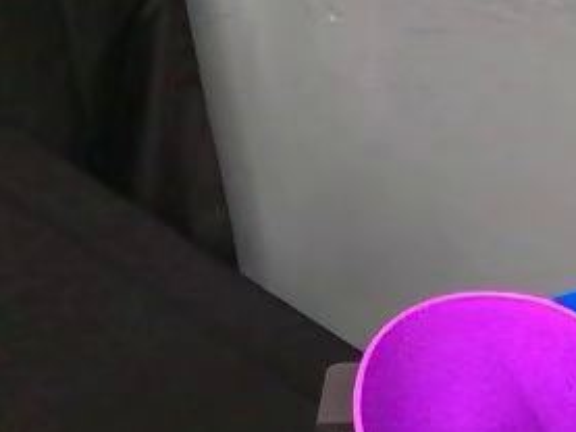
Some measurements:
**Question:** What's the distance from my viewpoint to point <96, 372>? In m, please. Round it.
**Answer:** 0.50 meters

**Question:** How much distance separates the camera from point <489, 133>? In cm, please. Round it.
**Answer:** 74 centimeters

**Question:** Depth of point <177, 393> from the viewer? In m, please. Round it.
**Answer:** 0.48 meters

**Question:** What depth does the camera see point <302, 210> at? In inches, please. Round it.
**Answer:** 41 inches

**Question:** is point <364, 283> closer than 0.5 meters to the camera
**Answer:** no

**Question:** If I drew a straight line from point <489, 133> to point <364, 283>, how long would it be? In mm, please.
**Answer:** 313 millimeters

